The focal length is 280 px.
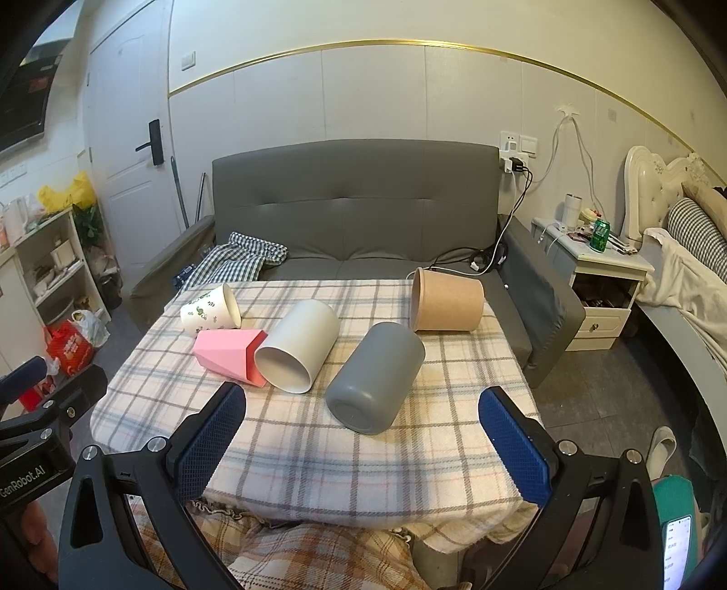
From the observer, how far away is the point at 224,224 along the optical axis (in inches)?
42.18

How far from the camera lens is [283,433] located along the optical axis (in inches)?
10.18

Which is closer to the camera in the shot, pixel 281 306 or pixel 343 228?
pixel 281 306

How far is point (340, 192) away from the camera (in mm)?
970

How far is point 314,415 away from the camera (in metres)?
0.279

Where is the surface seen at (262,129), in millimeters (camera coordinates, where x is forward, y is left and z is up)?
(951, 427, 739)

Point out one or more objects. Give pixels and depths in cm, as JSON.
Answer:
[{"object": "dark grey cylindrical cup", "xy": [376, 376], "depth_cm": 24.3}, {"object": "checked-cloth table", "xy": [318, 454], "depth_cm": 23.9}]

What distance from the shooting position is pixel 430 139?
3.032 feet

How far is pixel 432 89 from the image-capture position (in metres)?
0.805

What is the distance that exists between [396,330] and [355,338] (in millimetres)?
106

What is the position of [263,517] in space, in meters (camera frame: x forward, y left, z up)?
(0.208, 0.101, -0.214)

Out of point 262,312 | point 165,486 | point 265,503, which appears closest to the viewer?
point 165,486

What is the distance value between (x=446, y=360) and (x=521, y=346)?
0.446 metres

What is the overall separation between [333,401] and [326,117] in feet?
3.507

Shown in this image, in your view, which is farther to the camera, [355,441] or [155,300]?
[155,300]

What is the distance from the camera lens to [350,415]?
0.244 metres

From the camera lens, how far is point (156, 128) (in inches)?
35.90

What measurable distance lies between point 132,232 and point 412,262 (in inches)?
67.60
